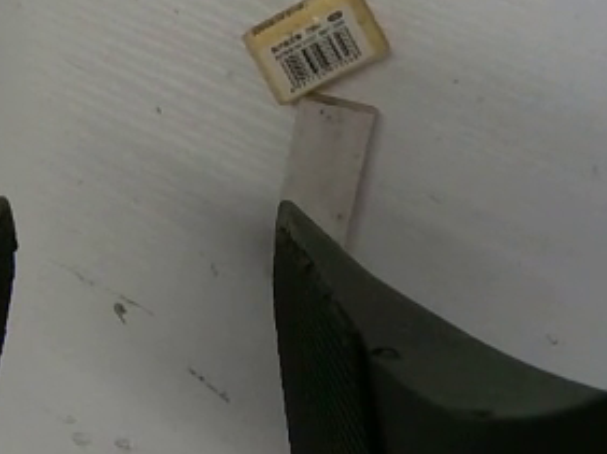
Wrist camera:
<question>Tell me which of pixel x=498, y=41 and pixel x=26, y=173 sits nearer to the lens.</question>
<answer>Pixel x=498, y=41 is in front.</answer>
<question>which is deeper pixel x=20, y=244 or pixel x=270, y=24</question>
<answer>Pixel x=20, y=244 is further away.</answer>
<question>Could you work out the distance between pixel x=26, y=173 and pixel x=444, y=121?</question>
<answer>Around 129 mm.</answer>
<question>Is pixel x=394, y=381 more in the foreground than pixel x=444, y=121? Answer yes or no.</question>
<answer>yes</answer>
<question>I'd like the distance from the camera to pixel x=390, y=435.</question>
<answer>Maybe 72 mm.</answer>
